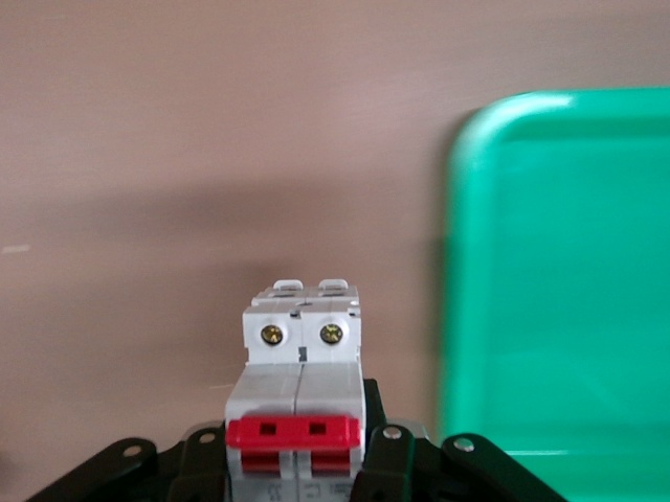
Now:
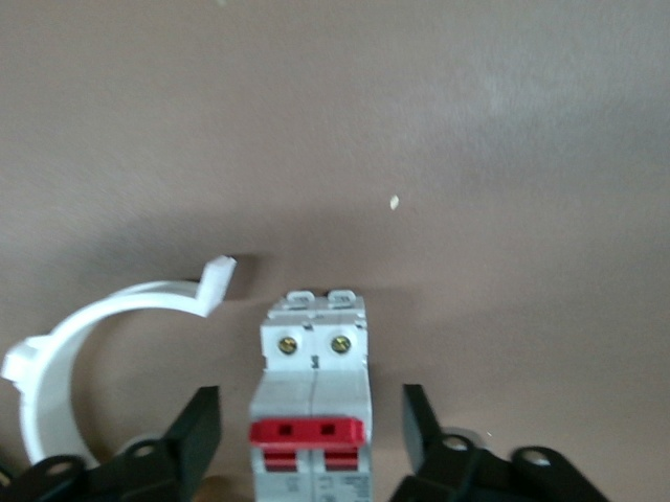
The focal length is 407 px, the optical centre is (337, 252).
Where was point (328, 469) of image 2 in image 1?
moved
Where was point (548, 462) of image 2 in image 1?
on the gripper
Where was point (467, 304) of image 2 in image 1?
[57, 318]
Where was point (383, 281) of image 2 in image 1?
[1, 297]
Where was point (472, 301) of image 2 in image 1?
[60, 317]
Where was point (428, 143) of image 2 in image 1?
[22, 214]
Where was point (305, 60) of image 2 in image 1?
out of view
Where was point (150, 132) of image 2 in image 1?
out of view
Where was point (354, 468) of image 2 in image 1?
moved
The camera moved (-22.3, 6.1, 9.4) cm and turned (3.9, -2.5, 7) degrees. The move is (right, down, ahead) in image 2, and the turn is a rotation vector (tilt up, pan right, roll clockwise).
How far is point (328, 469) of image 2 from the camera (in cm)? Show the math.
Same point in image 1: it moved, so can't triangulate
Estimated depth ≈ 11.6 cm
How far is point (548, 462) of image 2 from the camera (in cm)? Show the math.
Same point in image 1: it moves with the camera, so can't triangulate
Estimated depth ≈ 9.8 cm
